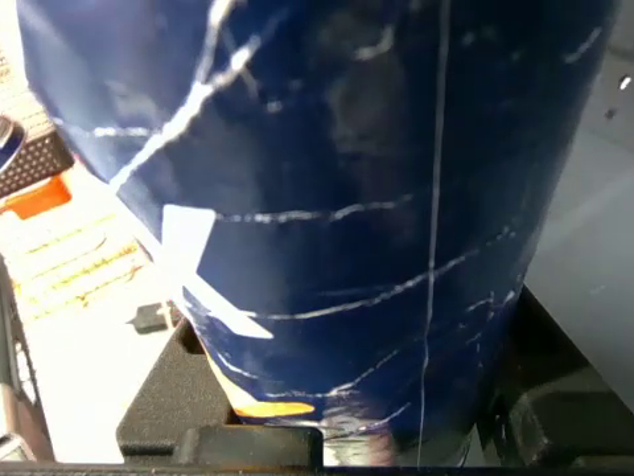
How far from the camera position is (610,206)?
0.276 metres

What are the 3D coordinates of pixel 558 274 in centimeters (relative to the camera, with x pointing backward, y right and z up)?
(-25.1, 14.3, -2.2)

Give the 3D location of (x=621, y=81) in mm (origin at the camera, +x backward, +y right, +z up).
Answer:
(-270, 196, 101)

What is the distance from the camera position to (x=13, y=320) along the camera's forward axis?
0.441 m

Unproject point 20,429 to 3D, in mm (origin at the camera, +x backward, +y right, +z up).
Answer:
(-346, -235, -151)

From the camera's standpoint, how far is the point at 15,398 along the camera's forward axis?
364 millimetres

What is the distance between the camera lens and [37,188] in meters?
0.638

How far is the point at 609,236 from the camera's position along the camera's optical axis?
0.262 meters

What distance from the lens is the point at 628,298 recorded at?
0.766ft

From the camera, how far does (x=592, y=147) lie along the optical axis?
0.309m

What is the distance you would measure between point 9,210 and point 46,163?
109 mm

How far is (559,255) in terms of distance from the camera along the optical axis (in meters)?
0.259

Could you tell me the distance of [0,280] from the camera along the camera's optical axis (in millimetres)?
467

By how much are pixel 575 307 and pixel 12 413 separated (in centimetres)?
42.0
